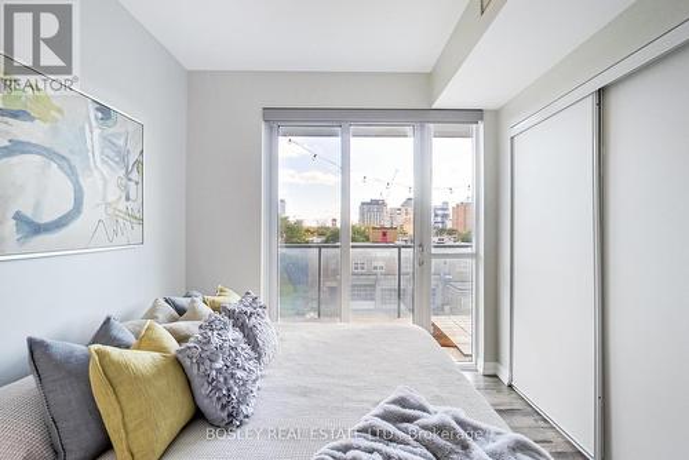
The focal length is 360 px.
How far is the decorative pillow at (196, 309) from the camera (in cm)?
203.3
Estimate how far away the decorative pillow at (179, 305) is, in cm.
226.0
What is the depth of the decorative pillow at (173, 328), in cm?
174.7
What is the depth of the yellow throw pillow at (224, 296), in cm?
233.0
